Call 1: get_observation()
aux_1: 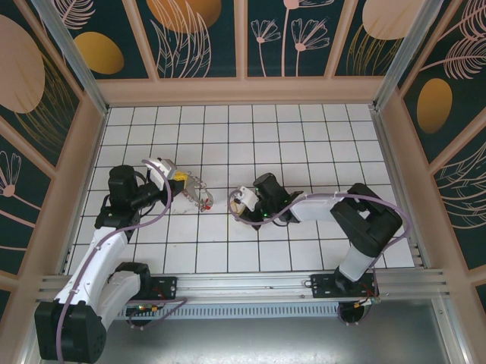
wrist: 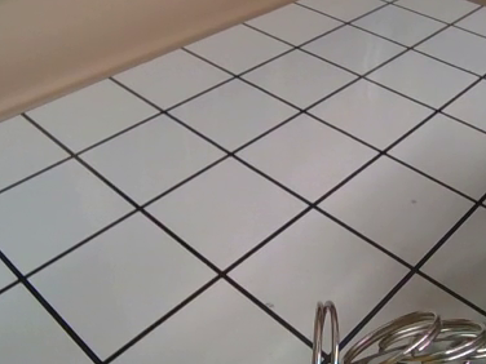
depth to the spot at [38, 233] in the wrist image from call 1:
413 mm
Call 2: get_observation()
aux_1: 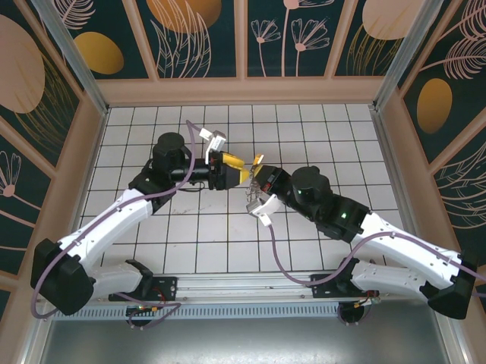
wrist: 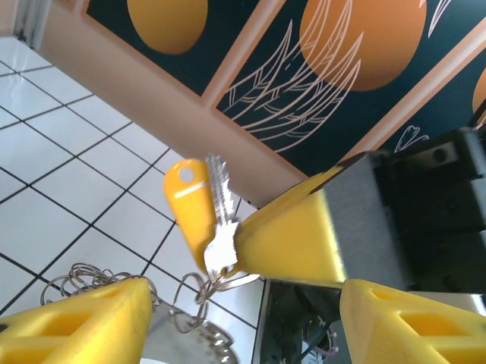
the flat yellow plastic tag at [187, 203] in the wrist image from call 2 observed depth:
113 mm
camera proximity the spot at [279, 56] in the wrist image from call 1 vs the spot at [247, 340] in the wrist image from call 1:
The spot at [247, 340] in the wrist image from call 1
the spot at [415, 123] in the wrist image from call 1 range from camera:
503 mm
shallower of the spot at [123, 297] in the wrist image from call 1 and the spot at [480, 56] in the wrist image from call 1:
The spot at [123, 297] in the wrist image from call 1
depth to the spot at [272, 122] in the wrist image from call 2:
693 mm
